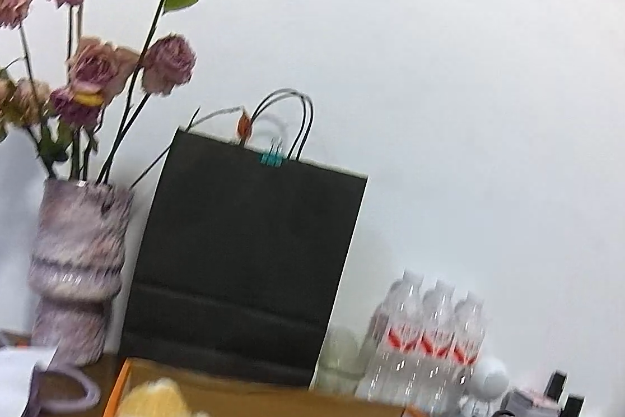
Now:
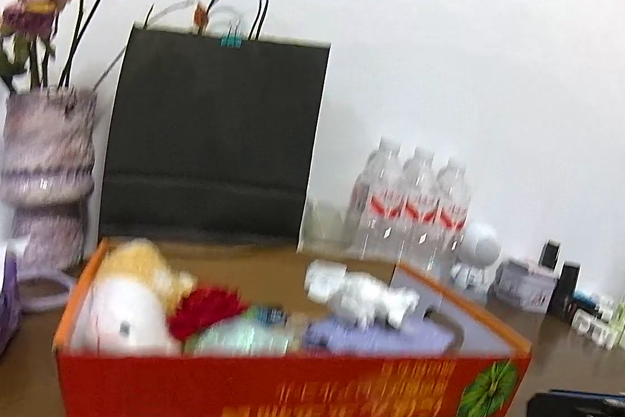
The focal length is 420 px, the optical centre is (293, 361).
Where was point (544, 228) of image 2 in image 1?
[552, 360]
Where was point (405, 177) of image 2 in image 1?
[423, 311]
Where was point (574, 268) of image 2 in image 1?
[578, 400]
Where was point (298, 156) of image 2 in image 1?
[323, 290]
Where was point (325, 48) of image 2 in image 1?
[362, 179]
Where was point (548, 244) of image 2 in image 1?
[556, 374]
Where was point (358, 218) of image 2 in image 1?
[373, 349]
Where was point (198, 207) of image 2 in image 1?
[221, 329]
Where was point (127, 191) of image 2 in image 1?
[153, 303]
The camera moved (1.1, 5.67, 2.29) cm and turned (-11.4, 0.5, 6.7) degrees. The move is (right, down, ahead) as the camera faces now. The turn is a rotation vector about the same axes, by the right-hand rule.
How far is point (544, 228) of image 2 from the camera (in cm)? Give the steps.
Match in image 1: (552, 360)
Lens distortion: too large to triangulate
Depth ≈ 72.4 cm
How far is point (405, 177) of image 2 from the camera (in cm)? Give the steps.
Match in image 1: (423, 311)
Lens distortion: too large to triangulate
Depth ≈ 59.3 cm
